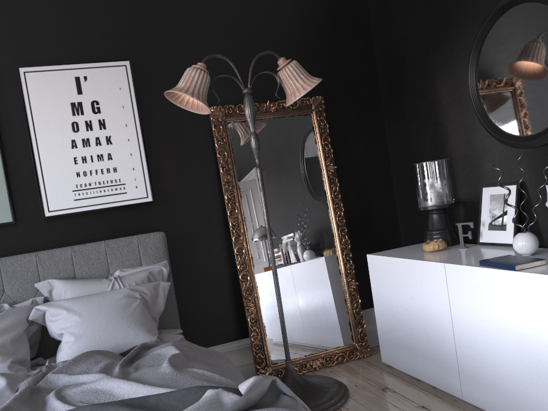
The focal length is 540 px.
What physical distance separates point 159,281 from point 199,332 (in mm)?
745

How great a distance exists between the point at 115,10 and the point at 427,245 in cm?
284

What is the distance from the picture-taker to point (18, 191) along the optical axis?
3757 mm

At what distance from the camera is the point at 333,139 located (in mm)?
4599

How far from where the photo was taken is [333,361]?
428cm

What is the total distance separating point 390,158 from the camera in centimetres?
477

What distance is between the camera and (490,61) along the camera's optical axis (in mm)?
3486

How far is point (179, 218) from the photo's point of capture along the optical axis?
13.6 feet

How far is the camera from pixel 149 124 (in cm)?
408

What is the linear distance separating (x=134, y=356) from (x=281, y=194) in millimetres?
1874

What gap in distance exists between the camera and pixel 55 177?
3794mm

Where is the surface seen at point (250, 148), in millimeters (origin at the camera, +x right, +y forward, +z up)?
(-191, 4288, 454)

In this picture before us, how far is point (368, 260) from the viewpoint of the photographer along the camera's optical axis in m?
4.06

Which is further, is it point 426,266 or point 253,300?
point 253,300

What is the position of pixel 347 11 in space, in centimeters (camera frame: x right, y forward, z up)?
(63, 468, 166)

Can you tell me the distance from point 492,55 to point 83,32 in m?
2.83

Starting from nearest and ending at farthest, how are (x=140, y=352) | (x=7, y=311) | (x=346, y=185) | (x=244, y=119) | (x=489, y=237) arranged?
(x=140, y=352)
(x=7, y=311)
(x=489, y=237)
(x=244, y=119)
(x=346, y=185)

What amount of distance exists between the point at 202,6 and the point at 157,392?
10.2ft

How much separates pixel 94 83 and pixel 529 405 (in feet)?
11.3

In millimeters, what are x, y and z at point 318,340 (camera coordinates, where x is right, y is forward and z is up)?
(358, 4287, -1089)

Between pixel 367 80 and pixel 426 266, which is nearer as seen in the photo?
pixel 426 266

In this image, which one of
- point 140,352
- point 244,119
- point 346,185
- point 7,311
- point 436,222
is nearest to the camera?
point 140,352

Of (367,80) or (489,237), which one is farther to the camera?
(367,80)
